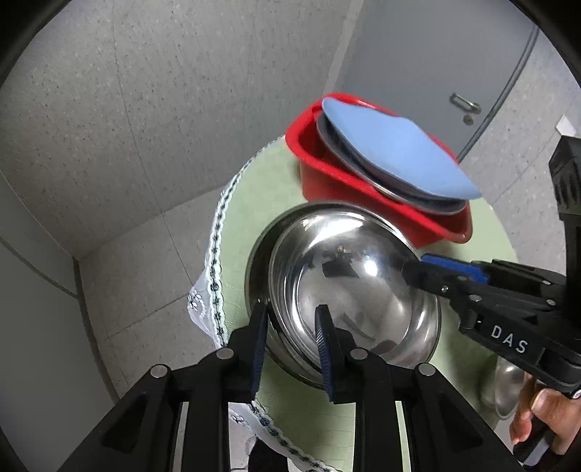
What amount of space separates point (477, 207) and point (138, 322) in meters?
1.34

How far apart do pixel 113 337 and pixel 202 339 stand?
1.649ft

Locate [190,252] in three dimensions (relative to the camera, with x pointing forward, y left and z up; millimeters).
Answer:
(1102, 509, -36)

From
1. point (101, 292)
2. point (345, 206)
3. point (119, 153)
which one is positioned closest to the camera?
point (345, 206)

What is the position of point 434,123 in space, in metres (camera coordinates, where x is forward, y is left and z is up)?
(0.652, -0.582, 0.482)

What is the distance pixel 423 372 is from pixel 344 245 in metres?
0.13

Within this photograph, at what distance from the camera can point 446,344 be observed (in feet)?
0.67

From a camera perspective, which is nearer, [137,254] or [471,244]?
[471,244]

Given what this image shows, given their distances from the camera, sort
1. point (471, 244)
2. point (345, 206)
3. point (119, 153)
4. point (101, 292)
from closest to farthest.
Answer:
point (345, 206)
point (471, 244)
point (119, 153)
point (101, 292)

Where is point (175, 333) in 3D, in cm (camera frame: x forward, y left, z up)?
(88.0, 50.7, -40.0)

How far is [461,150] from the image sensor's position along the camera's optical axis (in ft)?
1.98

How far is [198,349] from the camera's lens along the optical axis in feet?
2.80

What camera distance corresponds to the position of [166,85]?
0.56m

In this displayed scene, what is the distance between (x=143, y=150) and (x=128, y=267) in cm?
63.2

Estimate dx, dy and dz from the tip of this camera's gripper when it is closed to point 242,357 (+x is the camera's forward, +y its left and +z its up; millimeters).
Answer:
(-49, 18, -10)

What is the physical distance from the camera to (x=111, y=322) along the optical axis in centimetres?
83.9

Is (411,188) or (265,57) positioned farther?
(265,57)

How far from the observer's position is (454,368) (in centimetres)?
19.1

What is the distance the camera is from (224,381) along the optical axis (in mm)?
68

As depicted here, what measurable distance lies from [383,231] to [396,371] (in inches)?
5.22

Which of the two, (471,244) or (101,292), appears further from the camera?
(101,292)

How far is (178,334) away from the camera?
2.884 ft

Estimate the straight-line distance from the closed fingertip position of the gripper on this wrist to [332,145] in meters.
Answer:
0.17

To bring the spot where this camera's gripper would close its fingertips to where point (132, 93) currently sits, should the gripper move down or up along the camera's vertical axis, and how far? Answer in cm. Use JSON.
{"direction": "up", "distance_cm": 55.4}

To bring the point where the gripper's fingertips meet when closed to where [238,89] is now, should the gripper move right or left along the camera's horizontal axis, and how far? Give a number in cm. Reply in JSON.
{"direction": "left", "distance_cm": 20.8}

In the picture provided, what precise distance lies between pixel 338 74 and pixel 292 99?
11.33 inches

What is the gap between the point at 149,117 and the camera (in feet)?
2.08
